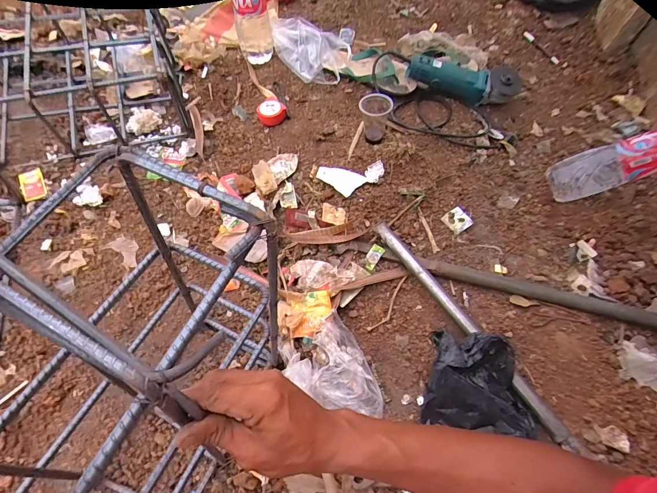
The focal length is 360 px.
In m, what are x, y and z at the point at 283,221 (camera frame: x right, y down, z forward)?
(-0.092, -0.050, 0.739)

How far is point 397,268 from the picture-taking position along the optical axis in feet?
2.219

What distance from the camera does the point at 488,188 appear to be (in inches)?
31.74

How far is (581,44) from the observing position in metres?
1.052

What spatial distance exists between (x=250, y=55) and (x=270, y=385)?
94.4 cm

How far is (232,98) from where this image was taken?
2.992 ft

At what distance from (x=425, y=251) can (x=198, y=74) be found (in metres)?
0.740

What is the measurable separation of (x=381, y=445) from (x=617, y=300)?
0.612 m

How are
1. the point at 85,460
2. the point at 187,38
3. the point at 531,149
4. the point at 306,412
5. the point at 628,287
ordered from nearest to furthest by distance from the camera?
the point at 306,412 → the point at 85,460 → the point at 628,287 → the point at 531,149 → the point at 187,38

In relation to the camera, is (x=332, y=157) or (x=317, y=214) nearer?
(x=317, y=214)

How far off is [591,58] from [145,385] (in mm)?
1308

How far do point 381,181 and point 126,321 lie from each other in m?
0.554

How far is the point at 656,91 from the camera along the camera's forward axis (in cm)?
88.0

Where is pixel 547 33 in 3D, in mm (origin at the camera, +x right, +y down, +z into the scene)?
(660, -642, 1089)

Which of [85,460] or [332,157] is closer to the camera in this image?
[85,460]

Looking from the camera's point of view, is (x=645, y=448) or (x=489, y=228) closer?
(x=645, y=448)

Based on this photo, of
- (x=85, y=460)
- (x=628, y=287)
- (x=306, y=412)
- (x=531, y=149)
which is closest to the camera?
(x=306, y=412)

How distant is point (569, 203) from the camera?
0.782m

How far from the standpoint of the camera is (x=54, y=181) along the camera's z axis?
737mm

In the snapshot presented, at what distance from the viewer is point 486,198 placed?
79.1 cm

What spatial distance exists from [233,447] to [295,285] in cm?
39.3

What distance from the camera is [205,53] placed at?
38.03 inches

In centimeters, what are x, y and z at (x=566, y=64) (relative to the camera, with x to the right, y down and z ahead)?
(66.7, -51.0, 101.3)
